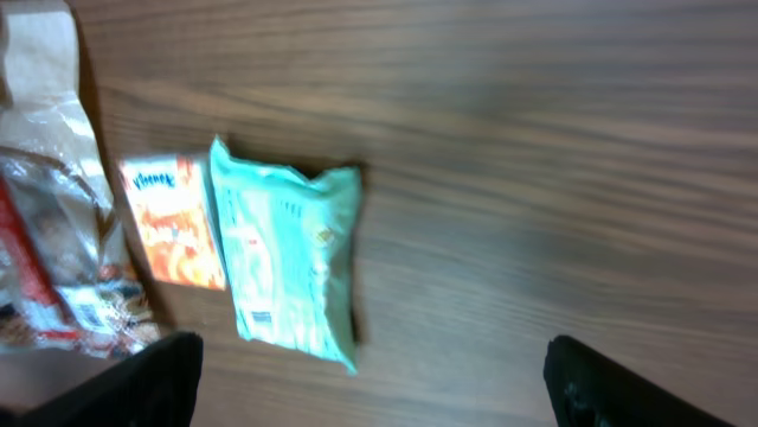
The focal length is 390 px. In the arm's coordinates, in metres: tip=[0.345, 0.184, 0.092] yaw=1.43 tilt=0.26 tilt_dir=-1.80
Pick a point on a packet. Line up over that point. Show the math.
Packet: at (288, 212)
Going straight down, the gripper lands at: (431, 204)
Offset right in the image ~ -0.063 m
Offset up in the image ~ -0.002 m
Image right, in the arm's axes = (cos(yaw), sin(yaw)) = (cos(1.43), sin(1.43)) = (0.140, 0.990)
Image up, in the arm's axes = (-sin(yaw), cos(yaw)) = (-0.990, 0.140)
Move = offset right * image right + offset up * image up = -0.063 * (0.140, 0.990) + (-0.002) * (-0.990, 0.140) = (-0.007, -0.063) m
New position = tip + move = (0.345, 0.184) + (-0.007, -0.063) = (0.338, 0.121) m
Distance to move = sqrt((-0.007)**2 + (-0.063)**2) = 0.063 m
Lined up before moving (within 0.02 m)? 0.063 >= 0.02, so no
